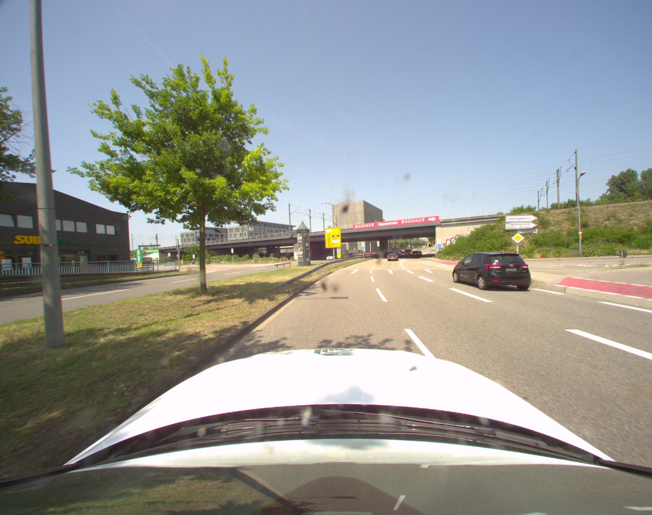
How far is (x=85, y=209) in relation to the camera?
83.2 ft

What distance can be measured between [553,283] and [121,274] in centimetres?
2483

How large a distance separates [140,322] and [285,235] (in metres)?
63.1

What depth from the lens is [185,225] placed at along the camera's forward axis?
7705 millimetres

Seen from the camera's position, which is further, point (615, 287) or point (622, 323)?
point (615, 287)

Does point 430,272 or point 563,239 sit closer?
point 430,272

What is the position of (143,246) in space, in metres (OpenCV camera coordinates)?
(-21.28, -1.07, 27.65)

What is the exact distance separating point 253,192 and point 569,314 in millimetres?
9055

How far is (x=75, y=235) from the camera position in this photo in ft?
79.3

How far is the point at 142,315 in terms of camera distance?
6.20 m

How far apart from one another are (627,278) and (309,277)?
16.9 meters

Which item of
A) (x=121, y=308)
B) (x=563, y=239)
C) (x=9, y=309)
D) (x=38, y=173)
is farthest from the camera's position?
(x=563, y=239)

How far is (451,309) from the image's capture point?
263 inches

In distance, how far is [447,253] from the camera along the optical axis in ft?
130

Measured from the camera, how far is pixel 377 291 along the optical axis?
32.4 ft

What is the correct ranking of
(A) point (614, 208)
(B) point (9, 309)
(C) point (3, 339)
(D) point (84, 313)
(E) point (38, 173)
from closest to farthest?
1. (E) point (38, 173)
2. (C) point (3, 339)
3. (D) point (84, 313)
4. (B) point (9, 309)
5. (A) point (614, 208)

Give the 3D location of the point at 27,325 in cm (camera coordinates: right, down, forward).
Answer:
(-629, 141, 505)

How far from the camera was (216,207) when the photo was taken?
23.8ft

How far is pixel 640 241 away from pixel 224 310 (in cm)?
4003

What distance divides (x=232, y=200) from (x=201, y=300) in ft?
11.7

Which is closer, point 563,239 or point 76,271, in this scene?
point 76,271

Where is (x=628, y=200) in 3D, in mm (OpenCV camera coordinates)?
(48029, -8857, 39251)

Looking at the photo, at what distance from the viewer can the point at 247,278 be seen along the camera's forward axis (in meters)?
15.2
